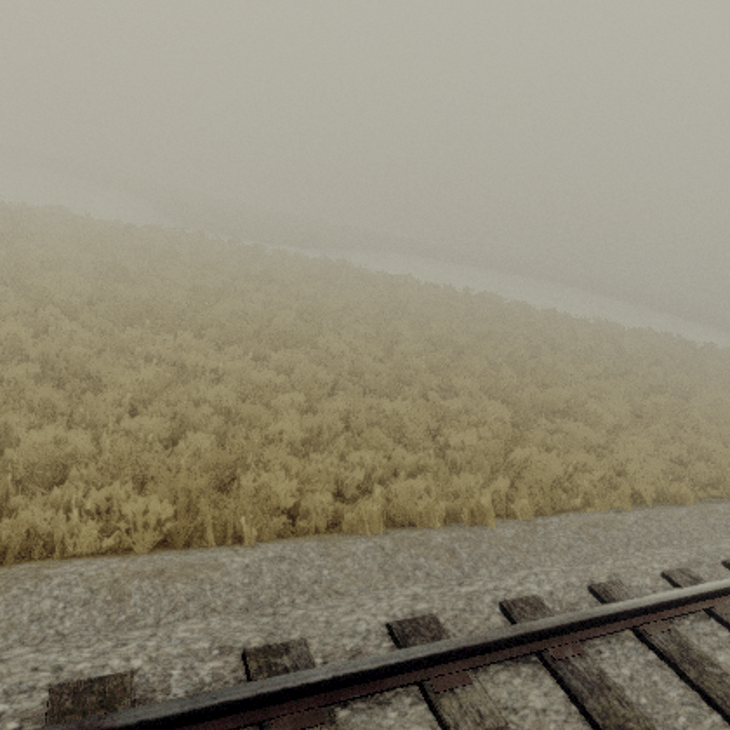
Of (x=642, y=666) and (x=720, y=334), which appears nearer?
(x=642, y=666)

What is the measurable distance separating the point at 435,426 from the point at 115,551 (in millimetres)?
5317

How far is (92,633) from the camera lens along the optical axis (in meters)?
4.28

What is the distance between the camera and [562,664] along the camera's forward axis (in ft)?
14.2

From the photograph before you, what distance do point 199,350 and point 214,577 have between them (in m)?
6.30

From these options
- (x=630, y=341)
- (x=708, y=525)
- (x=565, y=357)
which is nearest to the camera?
(x=708, y=525)

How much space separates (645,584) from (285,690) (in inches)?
154

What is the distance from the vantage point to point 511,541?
246 inches

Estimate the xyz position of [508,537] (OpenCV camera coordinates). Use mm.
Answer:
(1639, 1919, 6306)

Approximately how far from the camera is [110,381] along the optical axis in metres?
8.96

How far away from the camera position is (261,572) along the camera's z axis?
16.8 feet

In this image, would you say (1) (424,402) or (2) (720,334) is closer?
(1) (424,402)

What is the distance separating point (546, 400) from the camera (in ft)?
41.0

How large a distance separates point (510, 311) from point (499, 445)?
1683 centimetres

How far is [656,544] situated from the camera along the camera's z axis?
6.71 m

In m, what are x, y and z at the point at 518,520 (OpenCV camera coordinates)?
(1.95, 1.92, 6.99)

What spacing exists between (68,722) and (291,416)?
5.58 metres

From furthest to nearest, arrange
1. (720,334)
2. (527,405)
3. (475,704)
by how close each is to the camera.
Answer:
(720,334)
(527,405)
(475,704)

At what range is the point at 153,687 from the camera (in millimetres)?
3766

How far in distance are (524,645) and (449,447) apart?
5.11 meters

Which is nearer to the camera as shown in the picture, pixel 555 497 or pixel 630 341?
pixel 555 497
